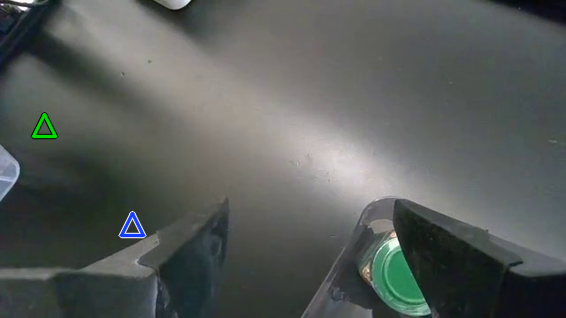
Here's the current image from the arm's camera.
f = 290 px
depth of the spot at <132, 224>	34.5 cm
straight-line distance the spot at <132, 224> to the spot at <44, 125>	23.1 cm
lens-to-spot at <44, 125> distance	42.4 cm
